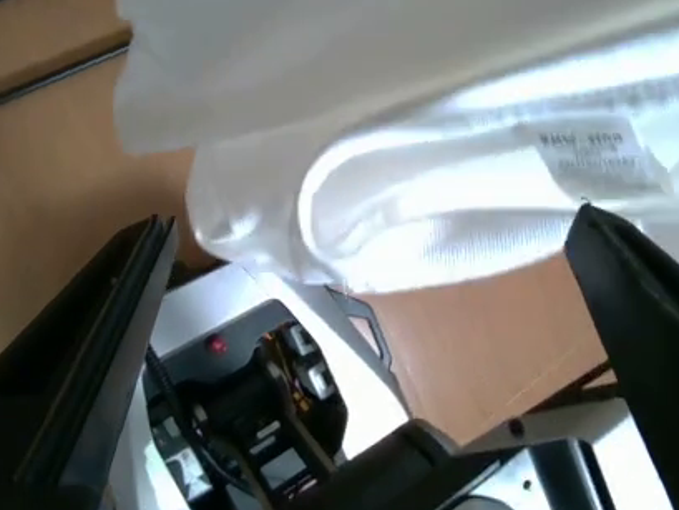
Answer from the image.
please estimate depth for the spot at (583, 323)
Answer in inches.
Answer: The spot at (583, 323) sits about 67.2 in away.
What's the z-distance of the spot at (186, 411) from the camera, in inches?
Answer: 38.7 in or so.
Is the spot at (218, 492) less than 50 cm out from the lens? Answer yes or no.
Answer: No.
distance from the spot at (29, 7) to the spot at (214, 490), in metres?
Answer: roughly 0.979 m
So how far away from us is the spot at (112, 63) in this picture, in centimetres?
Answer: Depth: 109.0 cm.
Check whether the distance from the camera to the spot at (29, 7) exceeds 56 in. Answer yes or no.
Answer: No.
